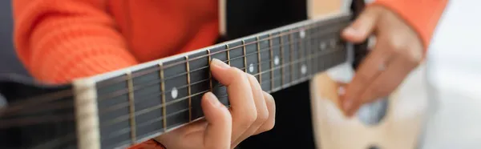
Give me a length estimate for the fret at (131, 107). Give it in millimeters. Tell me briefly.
The true length of the fret at (131, 107), not its pixel size, is 44 millimeters.

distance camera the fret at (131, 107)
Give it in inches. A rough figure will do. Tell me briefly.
The depth of the fret at (131, 107) is 21 inches.

